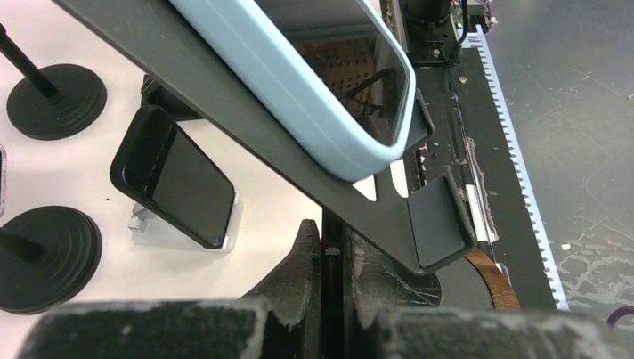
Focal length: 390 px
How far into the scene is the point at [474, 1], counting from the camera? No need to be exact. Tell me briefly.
The point at [474, 1] has a depth from the camera of 0.59 m.
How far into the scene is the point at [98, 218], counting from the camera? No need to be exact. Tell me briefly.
The point at [98, 218] has a depth from the camera of 0.44 m.
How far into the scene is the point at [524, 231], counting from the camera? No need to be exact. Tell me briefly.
The point at [524, 231] has a depth from the camera of 0.41 m.
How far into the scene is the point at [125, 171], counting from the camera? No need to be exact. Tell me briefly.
The point at [125, 171] has a depth from the camera of 0.28 m.
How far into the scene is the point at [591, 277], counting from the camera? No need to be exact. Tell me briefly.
The point at [591, 277] has a depth from the camera of 0.39 m.
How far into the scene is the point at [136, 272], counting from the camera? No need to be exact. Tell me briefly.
The point at [136, 272] has a depth from the camera of 0.41 m.
